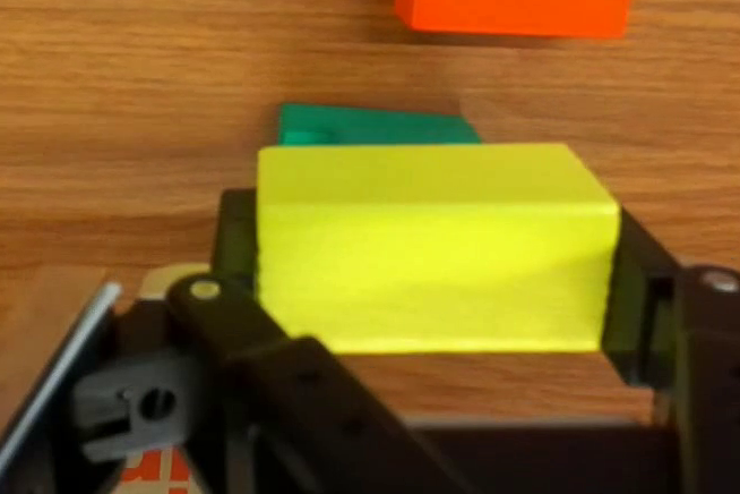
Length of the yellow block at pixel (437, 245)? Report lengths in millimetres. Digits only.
61
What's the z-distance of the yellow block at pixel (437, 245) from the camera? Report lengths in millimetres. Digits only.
142
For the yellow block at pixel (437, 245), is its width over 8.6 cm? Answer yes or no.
no
